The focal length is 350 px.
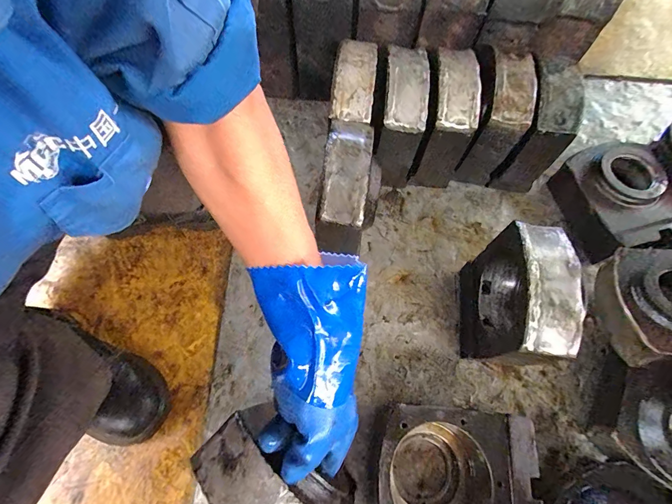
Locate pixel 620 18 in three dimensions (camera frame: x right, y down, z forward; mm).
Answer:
(732, -601, 912)

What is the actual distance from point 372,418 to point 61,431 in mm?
366

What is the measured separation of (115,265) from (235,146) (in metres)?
0.43

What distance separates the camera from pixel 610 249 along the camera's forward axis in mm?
572

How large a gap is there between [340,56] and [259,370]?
1.530 feet

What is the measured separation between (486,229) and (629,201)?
0.738 feet

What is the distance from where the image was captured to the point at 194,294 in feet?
1.87

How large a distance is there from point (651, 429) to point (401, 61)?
1.968 feet

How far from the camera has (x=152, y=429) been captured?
18.66 inches

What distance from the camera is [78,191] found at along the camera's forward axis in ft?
0.72

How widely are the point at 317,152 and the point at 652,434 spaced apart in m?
0.65

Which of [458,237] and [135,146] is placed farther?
[458,237]

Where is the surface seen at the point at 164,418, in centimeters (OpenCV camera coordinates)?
(-23.8, 23.1, 49.1)

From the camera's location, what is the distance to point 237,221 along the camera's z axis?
0.30m

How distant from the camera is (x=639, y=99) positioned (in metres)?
0.77

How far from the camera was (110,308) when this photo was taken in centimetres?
56.6

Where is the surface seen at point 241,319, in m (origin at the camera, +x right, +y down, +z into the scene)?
(-0.147, 0.104, 0.550)

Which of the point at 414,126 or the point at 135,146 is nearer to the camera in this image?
the point at 135,146

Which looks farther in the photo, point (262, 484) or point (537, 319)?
point (537, 319)

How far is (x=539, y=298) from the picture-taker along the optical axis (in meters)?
0.39

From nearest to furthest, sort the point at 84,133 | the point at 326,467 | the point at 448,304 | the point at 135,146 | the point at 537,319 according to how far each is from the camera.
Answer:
the point at 84,133
the point at 135,146
the point at 326,467
the point at 537,319
the point at 448,304

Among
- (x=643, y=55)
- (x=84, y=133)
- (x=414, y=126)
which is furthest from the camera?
(x=643, y=55)

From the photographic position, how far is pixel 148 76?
0.22m
